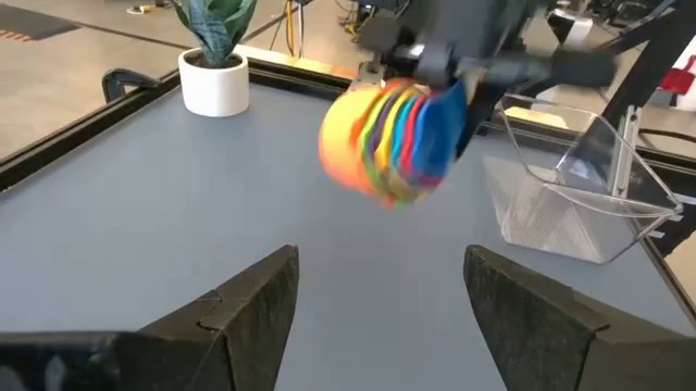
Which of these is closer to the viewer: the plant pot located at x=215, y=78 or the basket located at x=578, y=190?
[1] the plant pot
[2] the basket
[2] the basket
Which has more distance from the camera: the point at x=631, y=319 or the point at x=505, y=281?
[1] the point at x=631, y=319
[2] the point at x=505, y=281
[2] the point at x=505, y=281
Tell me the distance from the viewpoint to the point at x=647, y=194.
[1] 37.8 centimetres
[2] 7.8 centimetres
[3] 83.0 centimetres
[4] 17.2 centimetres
[1] 37.8 centimetres
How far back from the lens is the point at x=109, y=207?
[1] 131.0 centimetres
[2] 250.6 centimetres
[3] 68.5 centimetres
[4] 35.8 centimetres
[4] 35.8 centimetres
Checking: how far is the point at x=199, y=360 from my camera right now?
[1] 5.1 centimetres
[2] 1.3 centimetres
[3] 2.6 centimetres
[1] 5.1 centimetres
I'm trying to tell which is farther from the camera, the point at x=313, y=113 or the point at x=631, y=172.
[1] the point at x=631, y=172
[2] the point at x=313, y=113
[2] the point at x=313, y=113
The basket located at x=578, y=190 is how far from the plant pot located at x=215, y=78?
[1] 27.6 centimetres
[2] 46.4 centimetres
[2] 46.4 centimetres
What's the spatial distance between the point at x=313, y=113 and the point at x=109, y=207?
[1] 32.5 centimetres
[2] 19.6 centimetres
[1] 32.5 centimetres
